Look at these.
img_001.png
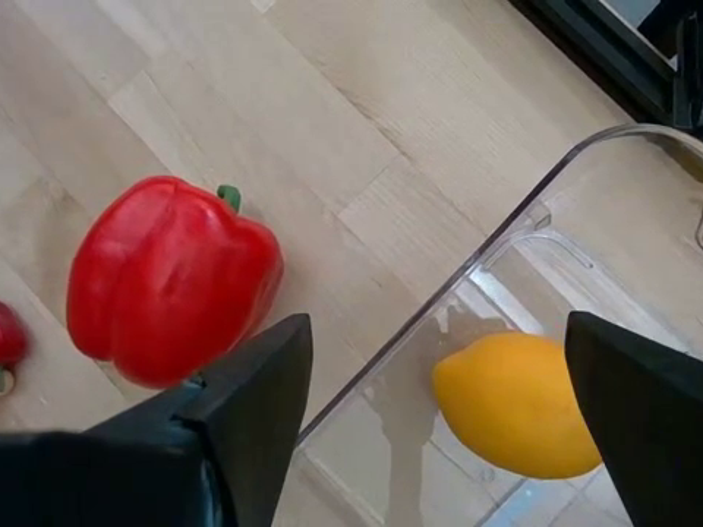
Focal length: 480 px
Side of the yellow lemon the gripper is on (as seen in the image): left
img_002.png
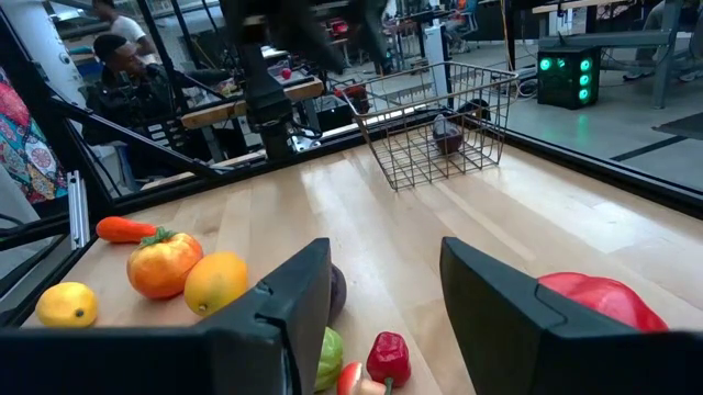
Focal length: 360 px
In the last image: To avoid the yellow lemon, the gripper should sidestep right.
